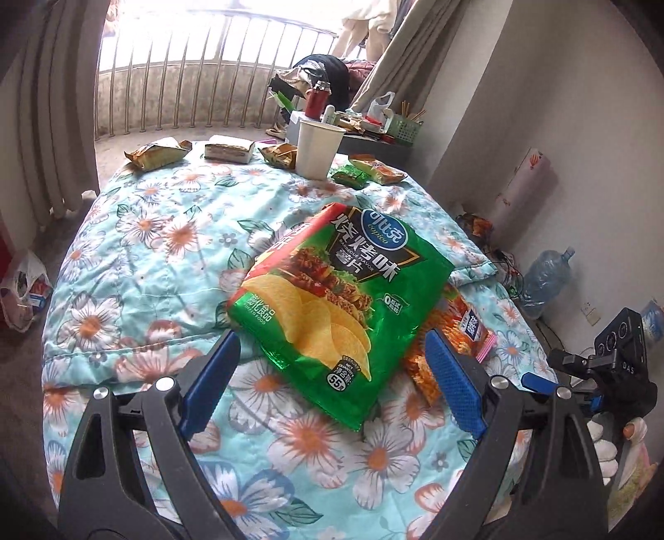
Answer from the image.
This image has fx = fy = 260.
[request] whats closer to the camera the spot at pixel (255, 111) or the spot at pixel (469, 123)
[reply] spot at pixel (469, 123)
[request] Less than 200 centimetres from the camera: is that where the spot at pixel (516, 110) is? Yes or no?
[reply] Yes.
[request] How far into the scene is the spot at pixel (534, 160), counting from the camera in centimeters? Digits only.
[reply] 104.0
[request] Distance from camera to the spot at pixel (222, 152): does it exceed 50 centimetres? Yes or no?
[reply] No.
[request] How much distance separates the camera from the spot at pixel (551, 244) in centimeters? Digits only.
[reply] 120.4
